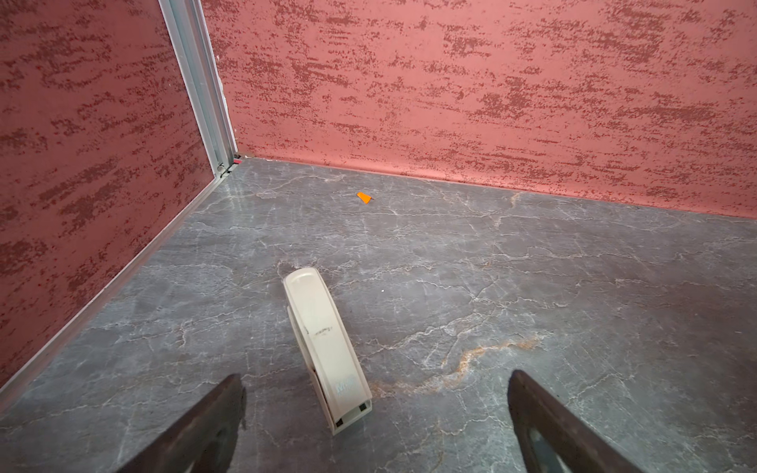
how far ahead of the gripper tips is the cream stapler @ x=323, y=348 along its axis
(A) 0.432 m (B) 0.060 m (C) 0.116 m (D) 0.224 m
B
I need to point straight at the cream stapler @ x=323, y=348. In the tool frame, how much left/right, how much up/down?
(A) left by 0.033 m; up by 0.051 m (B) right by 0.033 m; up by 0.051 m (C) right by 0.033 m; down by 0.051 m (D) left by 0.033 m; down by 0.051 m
D
